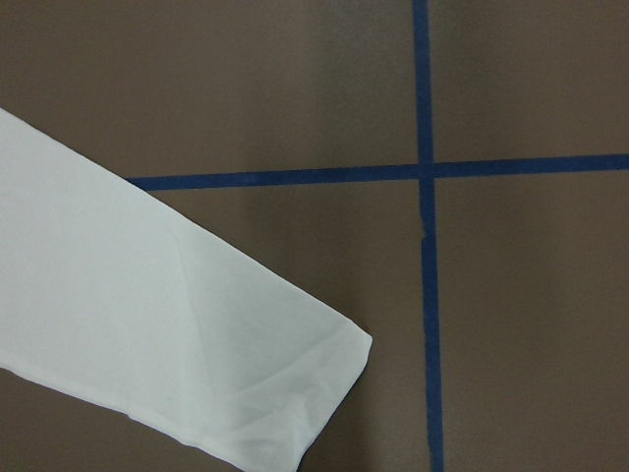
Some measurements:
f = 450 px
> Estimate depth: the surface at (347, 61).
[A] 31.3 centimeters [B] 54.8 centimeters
[A]
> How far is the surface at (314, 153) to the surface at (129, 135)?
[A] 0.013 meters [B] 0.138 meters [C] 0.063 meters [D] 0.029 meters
[B]
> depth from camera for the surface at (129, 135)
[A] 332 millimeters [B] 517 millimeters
[A]
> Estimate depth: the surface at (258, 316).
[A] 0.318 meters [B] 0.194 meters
[A]
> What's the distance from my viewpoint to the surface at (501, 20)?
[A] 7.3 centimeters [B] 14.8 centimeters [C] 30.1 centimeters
[C]
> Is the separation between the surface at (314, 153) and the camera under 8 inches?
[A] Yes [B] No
[B]
